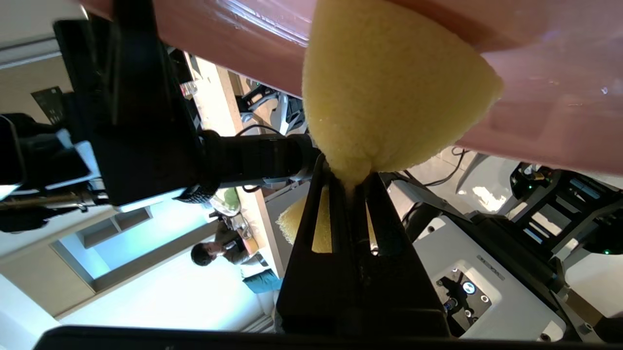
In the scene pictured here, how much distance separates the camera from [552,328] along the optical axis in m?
0.374

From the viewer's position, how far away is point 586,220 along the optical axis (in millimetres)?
849

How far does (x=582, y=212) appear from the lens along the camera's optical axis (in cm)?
86.0

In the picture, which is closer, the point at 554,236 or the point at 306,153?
the point at 306,153

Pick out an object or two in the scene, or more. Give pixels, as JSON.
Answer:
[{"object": "plate", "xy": [559, 112]}, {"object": "sponge", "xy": [389, 87]}]

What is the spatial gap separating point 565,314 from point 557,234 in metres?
0.585

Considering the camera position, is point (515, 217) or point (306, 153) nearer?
point (306, 153)

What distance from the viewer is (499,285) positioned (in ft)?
1.280

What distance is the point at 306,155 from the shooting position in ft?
1.839

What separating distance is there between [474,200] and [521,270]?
3.039ft

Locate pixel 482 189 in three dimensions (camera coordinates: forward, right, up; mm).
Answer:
(1215, 667, -62)

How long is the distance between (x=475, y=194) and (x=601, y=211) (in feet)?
1.405

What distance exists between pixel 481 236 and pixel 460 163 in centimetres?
98.9

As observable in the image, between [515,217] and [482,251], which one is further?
[515,217]

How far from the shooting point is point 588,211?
85.4 cm

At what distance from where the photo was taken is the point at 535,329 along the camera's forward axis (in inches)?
13.84

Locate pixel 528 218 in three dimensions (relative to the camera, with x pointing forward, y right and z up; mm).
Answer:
(909, 636, -134)

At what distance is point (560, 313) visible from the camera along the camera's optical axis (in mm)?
389
